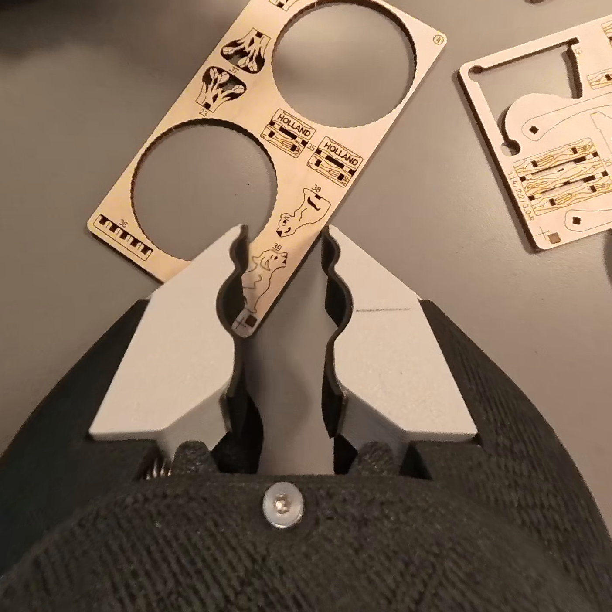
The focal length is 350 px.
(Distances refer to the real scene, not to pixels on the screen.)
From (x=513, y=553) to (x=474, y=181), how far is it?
0.469 ft

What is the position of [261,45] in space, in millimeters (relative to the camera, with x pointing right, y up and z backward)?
(-22, 126, -151)

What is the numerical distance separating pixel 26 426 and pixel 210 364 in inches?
1.36

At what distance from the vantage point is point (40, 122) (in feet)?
0.495

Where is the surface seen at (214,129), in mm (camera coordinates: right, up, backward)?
(-44, 86, -154)

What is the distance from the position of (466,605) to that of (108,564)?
0.044m

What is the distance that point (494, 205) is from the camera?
154 millimetres

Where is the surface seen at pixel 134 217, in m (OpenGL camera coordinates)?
(-0.079, 0.042, -0.151)

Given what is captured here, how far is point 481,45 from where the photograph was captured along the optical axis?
153mm

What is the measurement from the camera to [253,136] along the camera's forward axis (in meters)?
0.152

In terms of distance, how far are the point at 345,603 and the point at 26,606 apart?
0.123 ft

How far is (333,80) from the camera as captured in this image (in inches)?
6.00

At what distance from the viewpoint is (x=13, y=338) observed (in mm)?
152

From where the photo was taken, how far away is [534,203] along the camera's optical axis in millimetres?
152

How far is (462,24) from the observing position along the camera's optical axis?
0.153 m

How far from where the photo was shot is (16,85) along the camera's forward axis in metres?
0.150
